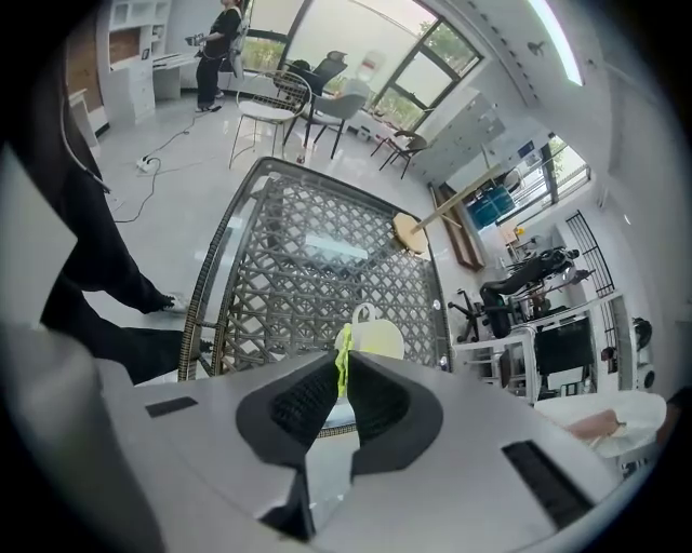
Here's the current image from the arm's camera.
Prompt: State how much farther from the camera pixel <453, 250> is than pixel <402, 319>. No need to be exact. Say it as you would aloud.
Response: sixty-six inches

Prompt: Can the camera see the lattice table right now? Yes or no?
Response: yes

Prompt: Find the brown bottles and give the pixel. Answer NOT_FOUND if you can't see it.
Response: NOT_FOUND

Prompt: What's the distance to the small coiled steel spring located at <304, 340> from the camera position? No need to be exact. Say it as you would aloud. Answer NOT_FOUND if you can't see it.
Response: NOT_FOUND

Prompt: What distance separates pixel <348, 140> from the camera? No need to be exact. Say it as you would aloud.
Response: eighty inches

